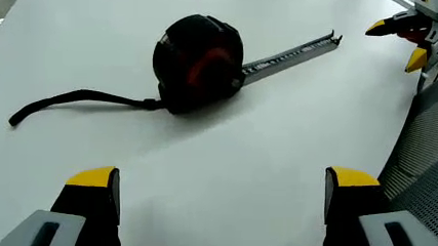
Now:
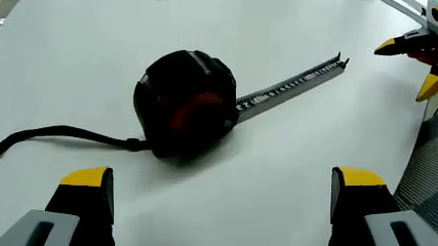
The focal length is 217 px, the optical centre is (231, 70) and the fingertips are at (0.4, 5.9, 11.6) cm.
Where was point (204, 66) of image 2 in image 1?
[217, 25]
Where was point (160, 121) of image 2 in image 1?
[178, 76]
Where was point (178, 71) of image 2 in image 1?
[195, 28]
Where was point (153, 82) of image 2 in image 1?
[173, 40]
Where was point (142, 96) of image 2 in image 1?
[161, 55]
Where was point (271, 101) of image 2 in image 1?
[272, 68]
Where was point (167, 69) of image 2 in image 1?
[185, 27]
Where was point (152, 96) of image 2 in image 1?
[172, 52]
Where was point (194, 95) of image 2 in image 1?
[209, 49]
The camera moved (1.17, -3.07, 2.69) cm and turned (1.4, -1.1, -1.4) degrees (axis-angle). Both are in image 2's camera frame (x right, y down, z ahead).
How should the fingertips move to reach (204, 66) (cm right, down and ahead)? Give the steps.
In image 1: (217, 25)
Lens distortion: small
Corrected for the turn = (217, 25) rotated by (-1.4, 1.1, 1.4) degrees = (222, 30)
Disparity in y = 30 − 66 = -36 px
Pixels from centre = 30 − 70 = -40 px
Depth = (focal length × move down − pixels from centre × move ahead) / disparity = (217 × (-3.07) − (-40) × 2.69) / (-36) = (-666.19 − (-107.6)) / (-36) = -558.59 / (-36) = 15.5 cm
Right of the camera = (x − centre x) × depth / focal length = (204 − 231) × 15.5 / 217 = -1.9 cm
Down from the camera = (y − centre y) × depth / focal length = (66 − 70) × 15.5 / 217 = -0.3 cm
Offset = (right, down, depth) − fingertips = (-1.9, -0.3, 15.5) − (0.4, 5.9, 11.6) = (-2.3, -6.2, 3.9) cm
Between the fingers? no
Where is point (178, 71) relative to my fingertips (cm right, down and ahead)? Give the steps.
In image 1: (195, 28)
Lens distortion: small
Corrected for the turn = (195, 28) rotated by (-1.4, 1.1, 1.4) degrees = (200, 33)
Disparity in y = 33 − 71 = -38 px
Pixels from centre = 33 − 70 = -37 px
Depth = (focal length × move down − pixels from centre × move ahead) / disparity = (217 × (-3.07) − (-37) × 2.69) / (-38) = (-666.19 − (-99.53)) / (-38) = -566.66 / (-38) = 14.9 cm
Right of the camera = (x − centre x) × depth / focal length = (178 − 231) × 14.9 / 217 = -3.6 cm
Down from the camera = (y − centre y) × depth / focal length = (71 − 70) × 14.9 / 217 = 0.1 cm
Offset = (right, down, depth) − fingertips = (-3.6, 0.1, 14.9) − (0.4, 5.9, 11.6) = (-4.0, -5.8, 3.3) cm
Between the fingers? no
